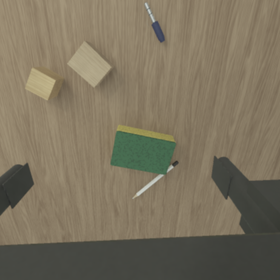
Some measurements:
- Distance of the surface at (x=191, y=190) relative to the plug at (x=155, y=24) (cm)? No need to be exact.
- ~35 cm
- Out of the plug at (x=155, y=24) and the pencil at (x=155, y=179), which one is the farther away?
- the pencil
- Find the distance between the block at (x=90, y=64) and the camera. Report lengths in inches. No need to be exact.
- ~11 in
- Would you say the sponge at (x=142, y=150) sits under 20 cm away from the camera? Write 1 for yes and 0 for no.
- 0
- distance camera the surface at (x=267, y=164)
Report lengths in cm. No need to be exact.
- ~40 cm
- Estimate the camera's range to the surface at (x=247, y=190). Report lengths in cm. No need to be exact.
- ~7 cm
